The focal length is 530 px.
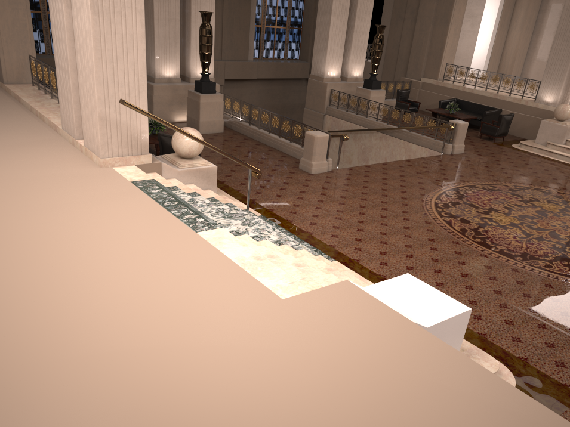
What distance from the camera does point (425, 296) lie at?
510 cm

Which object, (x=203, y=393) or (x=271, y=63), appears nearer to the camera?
(x=203, y=393)

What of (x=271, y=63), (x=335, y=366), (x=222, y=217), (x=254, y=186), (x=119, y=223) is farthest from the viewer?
(x=271, y=63)

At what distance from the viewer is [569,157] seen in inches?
577

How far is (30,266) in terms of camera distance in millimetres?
4657

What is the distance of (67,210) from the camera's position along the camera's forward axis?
5884 millimetres

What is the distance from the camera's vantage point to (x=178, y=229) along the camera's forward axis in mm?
5689

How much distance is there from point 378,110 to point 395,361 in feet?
42.6

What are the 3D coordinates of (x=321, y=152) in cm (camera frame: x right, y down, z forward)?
(77, -128, 1133)

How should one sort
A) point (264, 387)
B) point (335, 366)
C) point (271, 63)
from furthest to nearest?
1. point (271, 63)
2. point (335, 366)
3. point (264, 387)

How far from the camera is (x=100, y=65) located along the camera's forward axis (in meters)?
6.96

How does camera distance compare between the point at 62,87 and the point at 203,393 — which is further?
the point at 62,87

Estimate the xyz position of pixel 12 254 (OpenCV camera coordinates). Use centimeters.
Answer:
(-249, 38, 482)

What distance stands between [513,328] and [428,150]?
892cm

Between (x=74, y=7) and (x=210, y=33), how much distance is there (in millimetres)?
6345

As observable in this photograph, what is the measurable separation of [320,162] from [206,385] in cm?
843

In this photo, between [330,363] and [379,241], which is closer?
[330,363]

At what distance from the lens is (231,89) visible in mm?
23778

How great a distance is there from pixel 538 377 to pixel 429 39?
16.8 meters

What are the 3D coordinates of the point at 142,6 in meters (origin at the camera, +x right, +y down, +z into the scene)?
(-1.81, -2.61, 7.04)

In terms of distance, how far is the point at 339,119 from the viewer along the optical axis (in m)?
17.2

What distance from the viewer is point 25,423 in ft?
9.65

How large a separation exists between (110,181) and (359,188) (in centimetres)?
537
